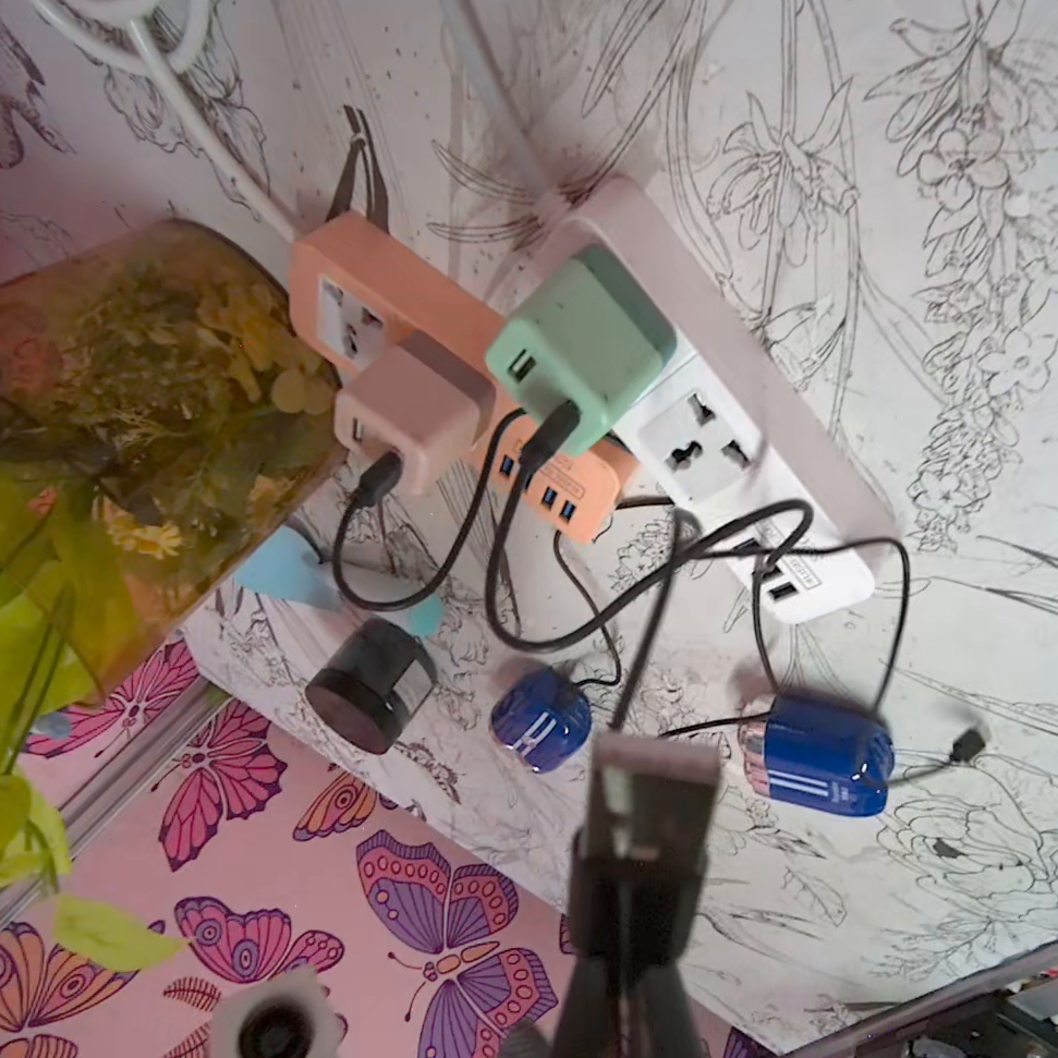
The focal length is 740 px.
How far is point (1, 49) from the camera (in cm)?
34.6
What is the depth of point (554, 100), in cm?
23.8
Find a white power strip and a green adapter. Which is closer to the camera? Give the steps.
White power strip: pixel (722, 433), depth ≈ 24.9 cm
Green adapter: pixel (585, 342), depth ≈ 20.7 cm
Comparison: 20.7 < 24.9
Answer: green adapter
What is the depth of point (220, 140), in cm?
30.9
